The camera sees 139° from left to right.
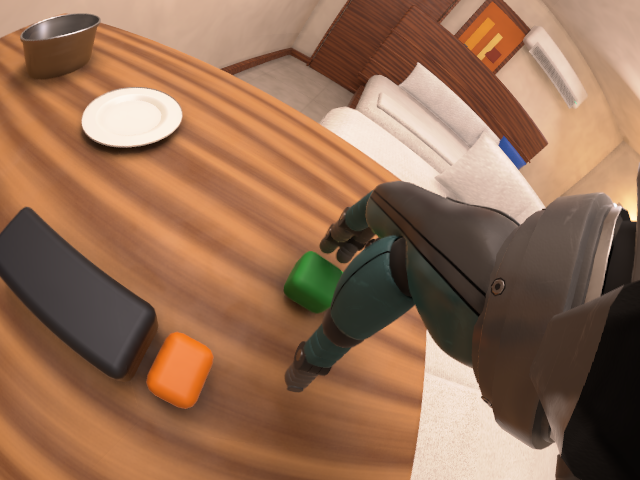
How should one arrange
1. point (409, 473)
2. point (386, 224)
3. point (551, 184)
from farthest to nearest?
1. point (551, 184)
2. point (409, 473)
3. point (386, 224)

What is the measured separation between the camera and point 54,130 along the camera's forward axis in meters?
0.16

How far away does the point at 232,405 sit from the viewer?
0.477 ft

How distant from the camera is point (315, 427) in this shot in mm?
162

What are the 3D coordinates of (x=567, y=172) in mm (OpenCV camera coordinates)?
(4059, -1107, 2878)

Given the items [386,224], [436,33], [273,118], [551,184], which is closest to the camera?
[386,224]

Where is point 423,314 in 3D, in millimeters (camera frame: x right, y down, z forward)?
(31, 22, 73)

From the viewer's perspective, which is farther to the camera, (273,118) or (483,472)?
(483,472)

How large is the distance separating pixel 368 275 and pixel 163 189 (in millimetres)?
200

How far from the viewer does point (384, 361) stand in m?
0.23

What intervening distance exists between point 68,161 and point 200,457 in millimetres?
267

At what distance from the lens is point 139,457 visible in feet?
0.31

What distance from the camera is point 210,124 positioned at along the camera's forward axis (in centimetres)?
27.8

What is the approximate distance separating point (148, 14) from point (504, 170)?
5.836 feet

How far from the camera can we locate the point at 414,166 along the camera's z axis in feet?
3.88

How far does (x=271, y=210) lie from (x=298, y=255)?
0.05 m

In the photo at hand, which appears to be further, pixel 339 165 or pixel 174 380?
pixel 339 165

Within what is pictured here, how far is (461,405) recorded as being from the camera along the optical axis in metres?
0.49

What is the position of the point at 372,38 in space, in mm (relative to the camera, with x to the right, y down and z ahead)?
(628, -2411, 2478)

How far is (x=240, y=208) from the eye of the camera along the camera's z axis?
23.7 cm

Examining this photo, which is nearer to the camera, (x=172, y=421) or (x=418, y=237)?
(x=418, y=237)

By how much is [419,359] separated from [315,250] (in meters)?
0.16

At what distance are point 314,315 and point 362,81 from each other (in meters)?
3.16
